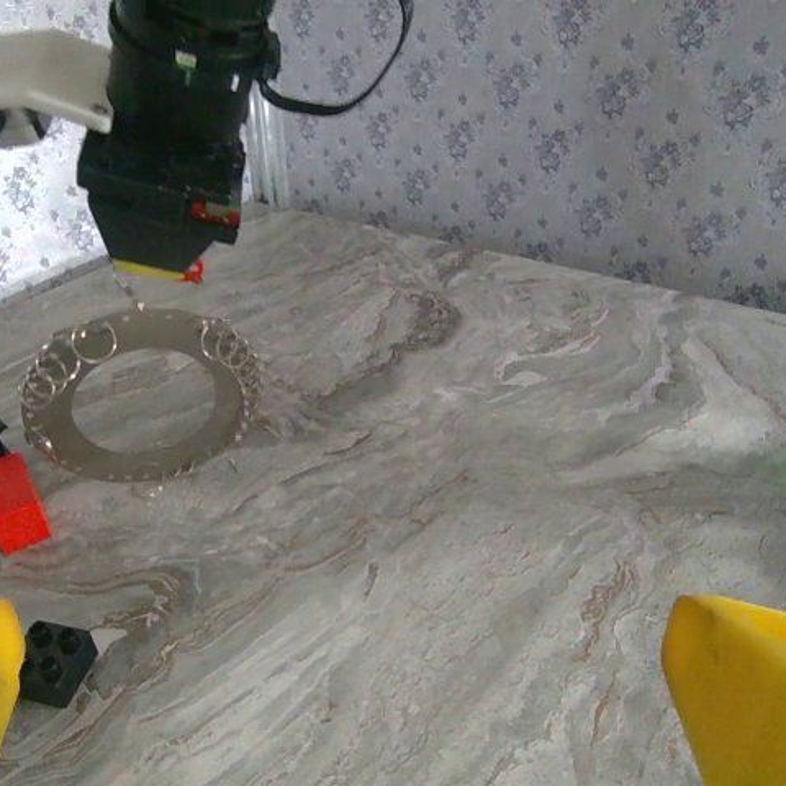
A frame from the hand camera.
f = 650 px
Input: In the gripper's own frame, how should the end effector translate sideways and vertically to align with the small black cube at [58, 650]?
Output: 0.137 m to the left, 0.176 m down
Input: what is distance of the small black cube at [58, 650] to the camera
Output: About 0.312 m
